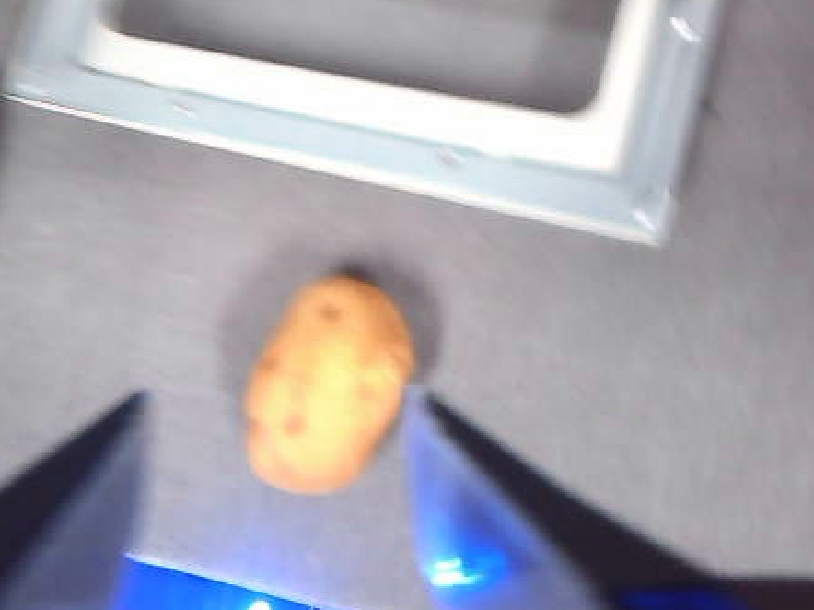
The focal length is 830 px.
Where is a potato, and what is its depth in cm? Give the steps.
Pixel: (336, 363)
Opposite edges: (277, 487), (376, 290)
Size in pixels = sqrt((376 - 277)^2 + (487 - 290)^2) = 220 px
Physical size ≈ 9.6 cm
Depth = focal length * physical size / size in pixels = 830 * 9.6 / 220 = 36.2 cm
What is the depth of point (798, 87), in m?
0.363
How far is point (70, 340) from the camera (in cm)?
41.8
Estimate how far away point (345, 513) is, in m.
0.386
